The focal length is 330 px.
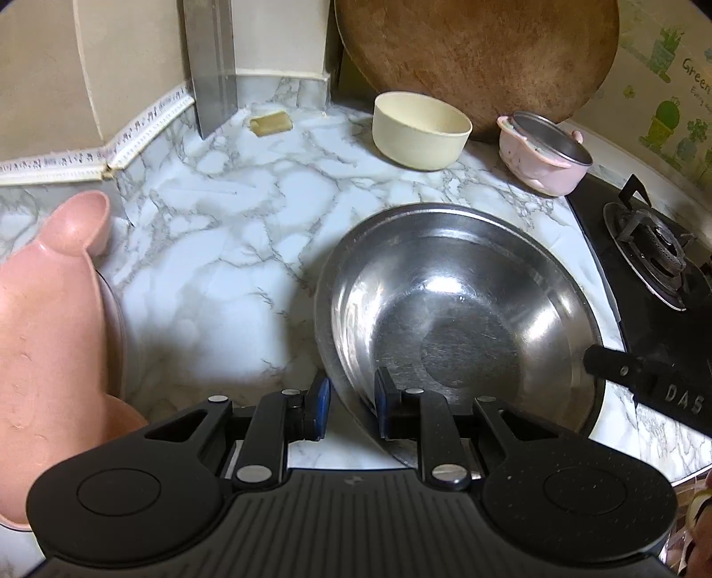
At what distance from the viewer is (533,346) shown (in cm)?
20.4

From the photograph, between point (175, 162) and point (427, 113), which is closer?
point (175, 162)

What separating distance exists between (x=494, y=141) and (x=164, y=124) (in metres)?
0.438

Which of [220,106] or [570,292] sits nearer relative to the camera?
[570,292]

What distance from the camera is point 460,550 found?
39 mm

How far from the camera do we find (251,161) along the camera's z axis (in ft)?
1.075

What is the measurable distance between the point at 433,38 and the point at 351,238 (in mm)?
316

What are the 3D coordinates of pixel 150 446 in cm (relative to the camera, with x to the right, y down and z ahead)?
(-4.7, 3.5, 6.2)

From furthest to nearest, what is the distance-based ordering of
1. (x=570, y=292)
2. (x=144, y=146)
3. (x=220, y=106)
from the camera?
(x=220, y=106)
(x=144, y=146)
(x=570, y=292)

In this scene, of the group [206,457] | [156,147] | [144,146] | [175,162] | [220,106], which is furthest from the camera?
[220,106]

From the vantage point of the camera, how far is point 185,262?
242 millimetres

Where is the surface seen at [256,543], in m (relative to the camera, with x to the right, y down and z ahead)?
(-0.015, 0.039, 0.041)

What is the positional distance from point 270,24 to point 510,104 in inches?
13.28

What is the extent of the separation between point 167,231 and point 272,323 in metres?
0.136

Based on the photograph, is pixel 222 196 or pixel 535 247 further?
pixel 222 196

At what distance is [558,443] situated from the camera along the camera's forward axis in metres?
0.063

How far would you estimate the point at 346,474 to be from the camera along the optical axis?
60 mm

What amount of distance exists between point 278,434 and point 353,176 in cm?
30.0

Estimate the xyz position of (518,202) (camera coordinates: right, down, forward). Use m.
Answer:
(0.199, -0.112, 0.354)

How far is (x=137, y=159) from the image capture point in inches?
9.60

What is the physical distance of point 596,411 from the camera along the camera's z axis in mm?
138

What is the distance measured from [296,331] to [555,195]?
37.0 centimetres

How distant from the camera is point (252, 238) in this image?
0.867 feet
